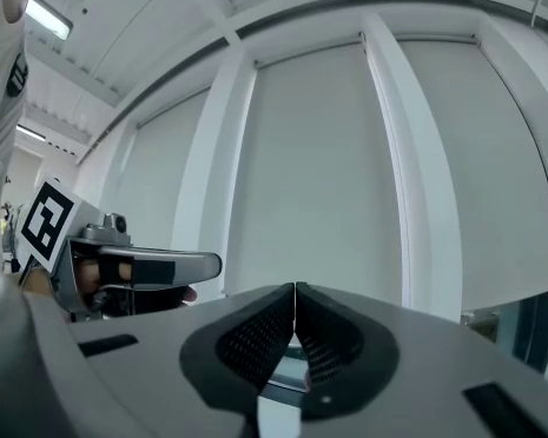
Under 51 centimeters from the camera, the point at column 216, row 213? No
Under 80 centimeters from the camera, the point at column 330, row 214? Yes
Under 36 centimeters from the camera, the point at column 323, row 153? No
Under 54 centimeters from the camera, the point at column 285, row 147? No
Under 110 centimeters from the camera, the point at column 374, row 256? Yes
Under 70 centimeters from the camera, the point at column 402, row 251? Yes
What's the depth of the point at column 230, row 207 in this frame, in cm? 85.6
